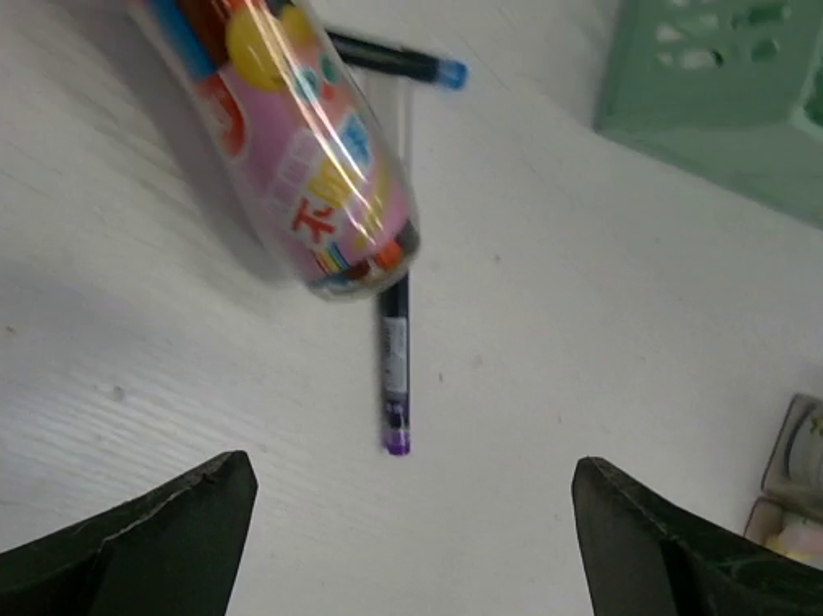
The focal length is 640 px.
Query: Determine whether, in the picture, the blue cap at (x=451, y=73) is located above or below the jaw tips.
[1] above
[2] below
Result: [1] above
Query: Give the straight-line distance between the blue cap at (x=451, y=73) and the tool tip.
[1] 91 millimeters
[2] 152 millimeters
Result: [2] 152 millimeters
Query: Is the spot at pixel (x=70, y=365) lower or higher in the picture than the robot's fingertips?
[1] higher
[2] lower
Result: [1] higher
